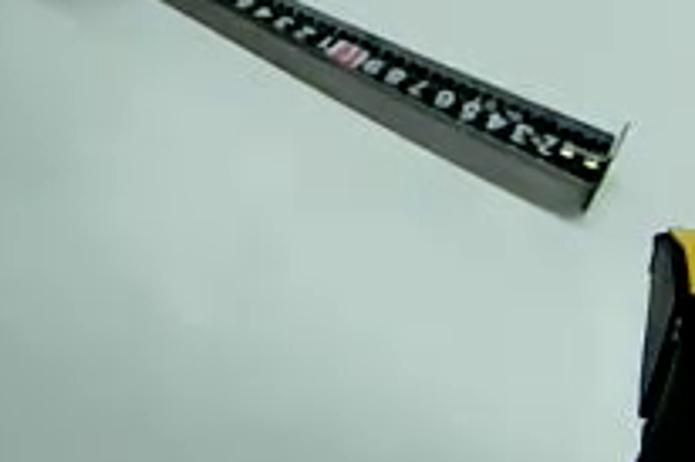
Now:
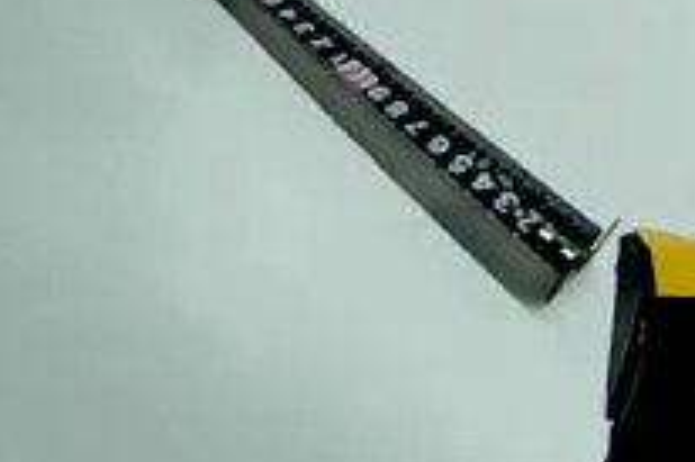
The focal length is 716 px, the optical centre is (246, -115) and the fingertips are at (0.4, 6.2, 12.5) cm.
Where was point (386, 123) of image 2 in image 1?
[390, 91]
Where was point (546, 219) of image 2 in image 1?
[563, 139]
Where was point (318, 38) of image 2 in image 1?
[300, 29]
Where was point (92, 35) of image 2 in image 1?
[58, 77]
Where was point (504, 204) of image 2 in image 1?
[520, 136]
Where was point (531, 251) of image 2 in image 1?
[558, 170]
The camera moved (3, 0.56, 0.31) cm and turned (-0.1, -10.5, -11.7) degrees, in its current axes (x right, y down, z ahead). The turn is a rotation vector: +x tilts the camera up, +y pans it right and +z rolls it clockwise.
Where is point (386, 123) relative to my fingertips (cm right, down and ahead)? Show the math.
In image 1: (390, 91)
Lens distortion: noticeable, but triangulation still works here
Corrected for the turn = (390, 91) rotated by (0.1, 10.5, 11.7) degrees = (484, 140)
Parallax in x = 484 − 386 = 98 px
Pixels from centre = 484 − 246 = 238 px
Depth = (focal length × move right − pixels from centre × move ahead) / parallax = (716 × 3 − 238 × 0.31) / 98 = (2148 − 73.78) / 98 = 2074.22 / 98 = 21.2 cm
Right of the camera ≈ 4.4 cm
Down from the camera ≈ 7.4 cm
Offset = (right, down, depth) − fingertips = (4.4, 7.4, 21.2) − (0.4, 6.2, 12.5) = (4.0, 1.2, 8.7) cm
Is that point where the fingertips would close? no
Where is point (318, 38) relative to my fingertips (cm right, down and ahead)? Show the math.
In image 1: (300, 29)
Lens distortion: small
Corrected for the turn = (300, 29) rotated by (0.1, 10.5, 11.7) degrees = (403, 53)
Parallax in x = 403 − 318 = 85 px
Pixels from centre = 403 − 246 = 157 px
Depth = (focal length × move right − pixels from centre × move ahead) / parallax = (716 × 3 − 157 × 0.31) / 85 = (2148 − 48.67) / 85 = 2099.33 / 85 = 24.7 cm
Right of the camera = (x − centre x) × depth / focal length = (318 − 246) × 24.7 / 716 = 2.5 cm
Down from the camera = (y − centre y) × depth / focal length = (38 − (-115)) × 24.7 / 716 = 5.3 cm
Offset = (right, down, depth) − fingertips = (2.5, 5.3, 24.7) − (0.4, 6.2, 12.5) = (2.1, -0.9, 12.2) cm
Is that point where the fingertips would close? no
